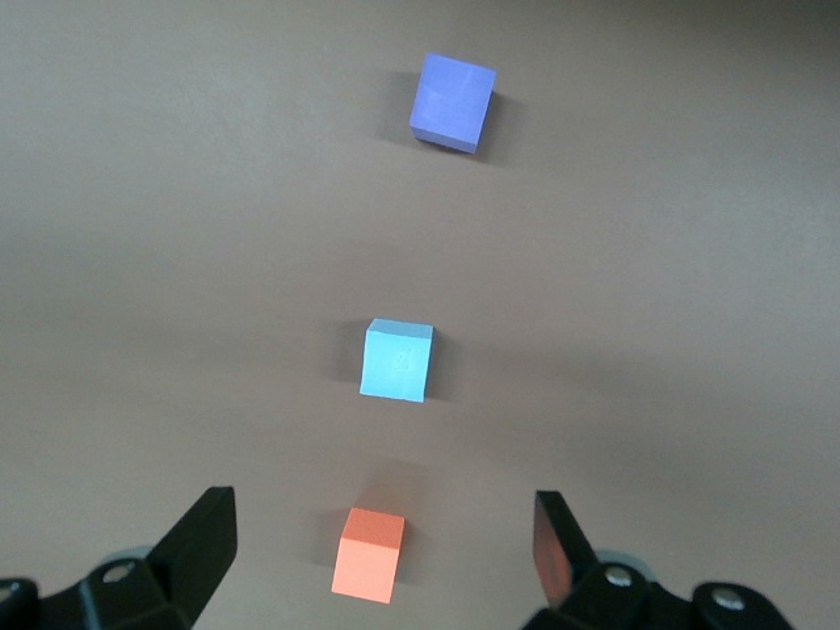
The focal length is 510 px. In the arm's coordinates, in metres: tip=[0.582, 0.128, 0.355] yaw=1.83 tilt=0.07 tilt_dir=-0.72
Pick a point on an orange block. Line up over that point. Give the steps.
Orange block: pixel (372, 538)
Spot straight below the gripper: (430, 321)
Gap right in the image ≈ -0.059 m
Gap up in the image ≈ -0.219 m
Image right, in the arm's axes = (cos(yaw), sin(yaw)) = (cos(1.83), sin(1.83)) = (-0.256, 0.967)
Image up, in the arm's axes = (-sin(yaw), cos(yaw)) = (-0.967, -0.256)
Move = gap right * image right + gap up * image up = -0.059 * (-0.256, 0.967) + (-0.219) * (-0.967, -0.256) = (0.227, -0.001) m
Target = tip + move = (0.582, 0.128) + (0.227, -0.001) = (0.809, 0.127) m
Length of the move = sqrt(0.227^2 + (-0.001)^2) = 0.227 m
Lined up already (within 0.02 m)? 0.227 >= 0.02, so no
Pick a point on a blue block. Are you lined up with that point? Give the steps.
Blue block: pixel (456, 88)
Spot straight below the gripper: (430, 321)
Gap right in the image ≈ 0.025 m
Gap up in the image ≈ 0.206 m
Image right, in the arm's axes = (cos(yaw), sin(yaw)) = (cos(1.83), sin(1.83)) = (-0.256, 0.967)
Image up, in the arm's axes = (-sin(yaw), cos(yaw)) = (-0.967, -0.256)
Move = gap right * image right + gap up * image up = 0.025 * (-0.256, 0.967) + 0.206 * (-0.967, -0.256) = (-0.206, -0.029) m
Target = tip + move = (0.582, 0.128) + (-0.206, -0.029) = (0.376, 0.099) m
Length of the move = sqrt((-0.206)^2 + (-0.029)^2) = 0.208 m
Lined up (within 0.02 m)? 0.208 >= 0.02, so no
